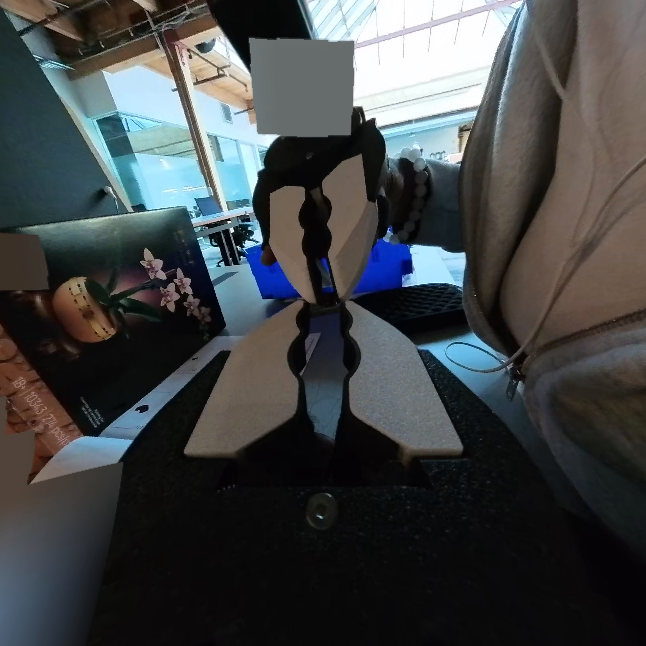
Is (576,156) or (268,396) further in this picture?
(576,156)

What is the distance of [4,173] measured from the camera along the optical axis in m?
0.299

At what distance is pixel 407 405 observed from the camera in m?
0.074

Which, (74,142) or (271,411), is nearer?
(271,411)

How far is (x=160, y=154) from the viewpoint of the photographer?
4474mm

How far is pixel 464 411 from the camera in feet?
0.237

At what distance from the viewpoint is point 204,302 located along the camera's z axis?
1.323 ft

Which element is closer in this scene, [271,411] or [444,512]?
[444,512]

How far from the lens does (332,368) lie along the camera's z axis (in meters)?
0.306

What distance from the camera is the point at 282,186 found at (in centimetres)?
18.2

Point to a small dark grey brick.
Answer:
[324,307]

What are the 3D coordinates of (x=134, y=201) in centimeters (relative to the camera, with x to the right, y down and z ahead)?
(-312.7, -200.8, 448.7)

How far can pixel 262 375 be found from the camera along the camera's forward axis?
0.085 metres

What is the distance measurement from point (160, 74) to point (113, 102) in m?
0.988

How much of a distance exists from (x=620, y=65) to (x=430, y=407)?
167mm

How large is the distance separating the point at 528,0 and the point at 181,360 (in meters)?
0.431

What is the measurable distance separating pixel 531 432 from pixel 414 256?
534mm

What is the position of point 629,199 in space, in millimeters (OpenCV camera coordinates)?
(127, -51, 112)
